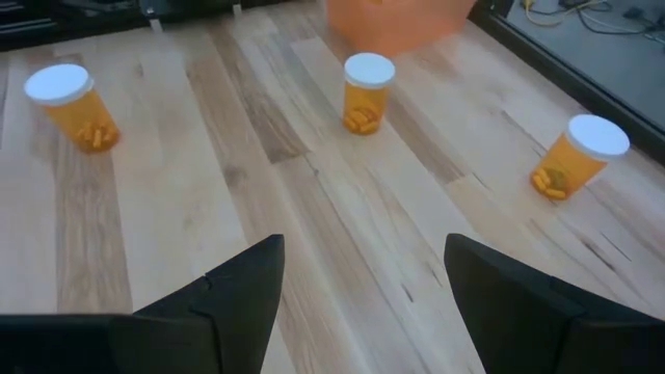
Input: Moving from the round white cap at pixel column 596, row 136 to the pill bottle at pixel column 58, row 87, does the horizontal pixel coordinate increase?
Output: no
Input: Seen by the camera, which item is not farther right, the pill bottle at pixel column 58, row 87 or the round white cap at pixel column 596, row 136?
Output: the pill bottle
